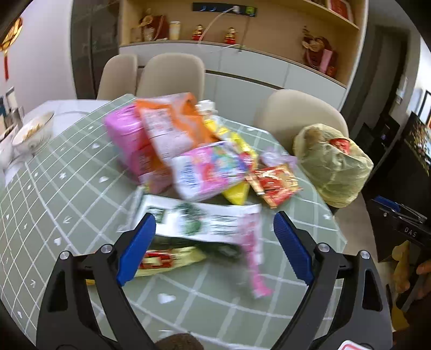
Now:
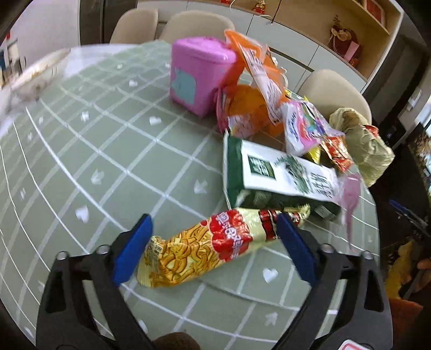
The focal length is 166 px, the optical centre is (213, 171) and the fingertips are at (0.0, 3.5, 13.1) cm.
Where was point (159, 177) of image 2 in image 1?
[99, 220]
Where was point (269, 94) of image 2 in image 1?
[166, 151]
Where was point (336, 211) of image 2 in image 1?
[240, 250]
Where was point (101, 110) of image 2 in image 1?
[72, 171]
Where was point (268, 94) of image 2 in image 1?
[165, 151]
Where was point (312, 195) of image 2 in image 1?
[201, 237]
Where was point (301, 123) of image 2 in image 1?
[206, 168]
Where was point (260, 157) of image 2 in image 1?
[159, 206]
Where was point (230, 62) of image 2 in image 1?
[136, 130]
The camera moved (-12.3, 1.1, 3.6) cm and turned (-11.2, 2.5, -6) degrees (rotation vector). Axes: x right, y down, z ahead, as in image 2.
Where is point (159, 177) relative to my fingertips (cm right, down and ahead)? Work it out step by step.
In image 1: (99, 220)
Lens distortion: too large to triangulate
Depth ≈ 15.3 cm
Right of the camera ≈ -5.2 cm
Down from the camera ≈ 0.5 cm
Offset = (right, down, depth) − fingertips = (-5.2, 0.5, 15.3) − (0.0, 3.5, 13.1) = (-5.2, -3.0, 2.2) cm
Between the fingers? no
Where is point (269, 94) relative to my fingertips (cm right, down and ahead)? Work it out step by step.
In image 1: (166, 151)
Lens distortion: too large to triangulate
Depth ≈ 15.8 cm
Right of the camera ≈ 6.0 cm
Down from the camera ≈ -8.3 cm
Offset = (right, down, depth) − fingertips = (6.0, -8.3, 15.8) − (0.0, 3.5, 13.1) = (6.0, -11.8, 2.7) cm
Between the fingers? no
